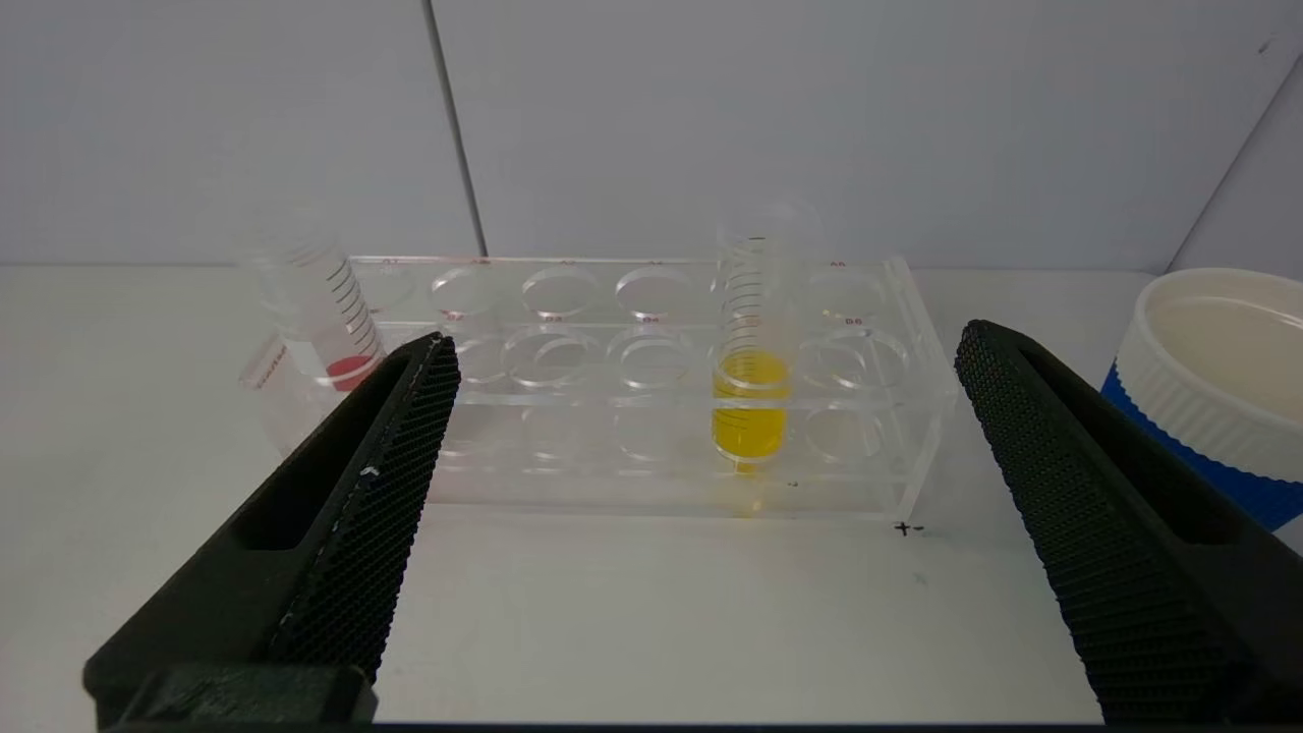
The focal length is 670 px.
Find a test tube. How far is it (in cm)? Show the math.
Location: (309, 288)
Opposite edges: (274, 320), (356, 278)
Size in pixels = √((356 − 274)² + (320 − 278)²) = 92 px
True size ≈ 2.8 cm
Depth = focal length × true size / size in pixels = 670 × 2.8 / 92 = 20.4 cm
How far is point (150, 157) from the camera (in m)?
0.35
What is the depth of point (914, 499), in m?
0.25
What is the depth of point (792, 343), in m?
0.24
